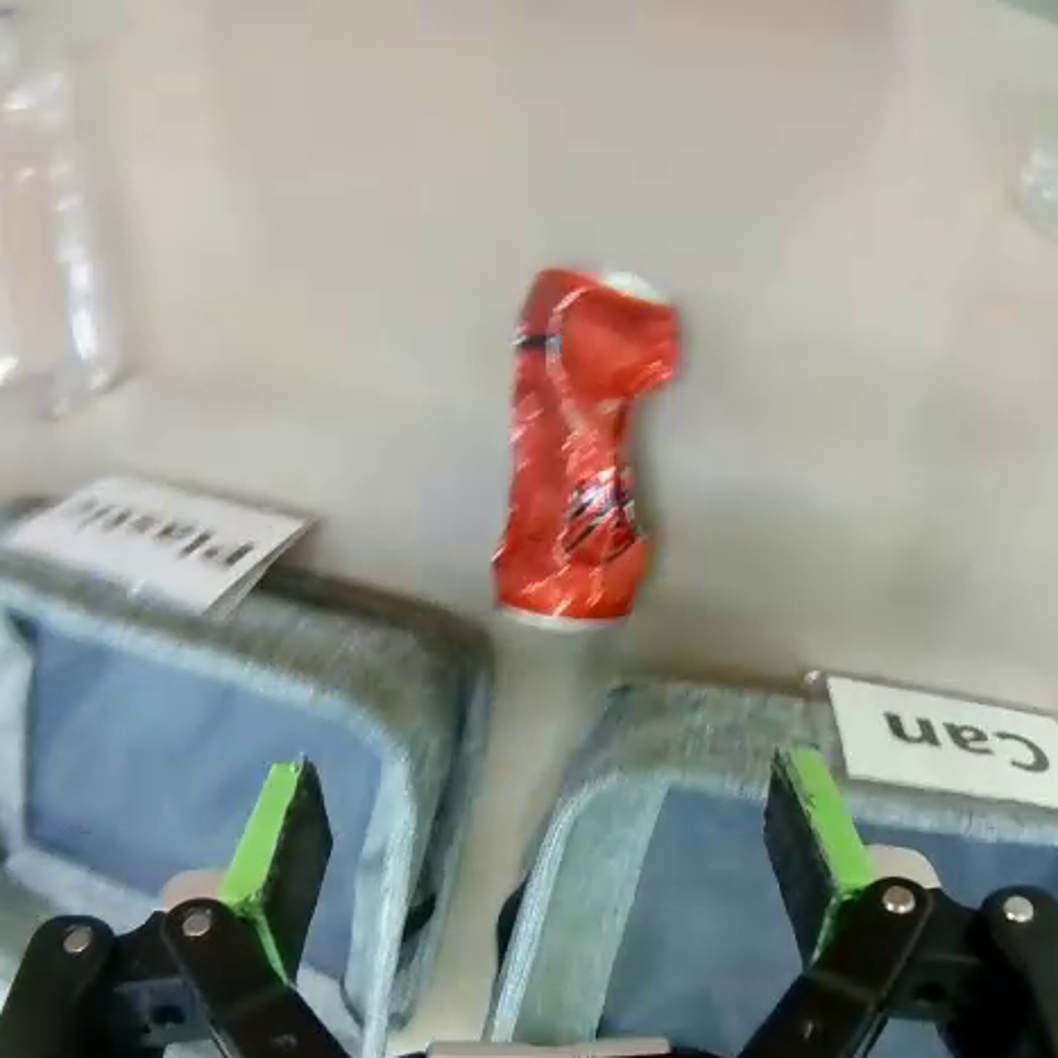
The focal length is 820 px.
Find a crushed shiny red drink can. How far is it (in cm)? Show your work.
Location: (599, 338)
Edge pixels: (571, 622), (604, 275)
Apparent size = √((604 - 571)² + (622 - 275)²) = 349 px
Real size ≈ 12.2 cm
Depth = focal length · real size / apparent size = 820 · 12.2 / 349 = 28.7 cm
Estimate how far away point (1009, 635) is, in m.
0.299
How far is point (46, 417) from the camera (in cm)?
36.8
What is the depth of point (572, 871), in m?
0.322
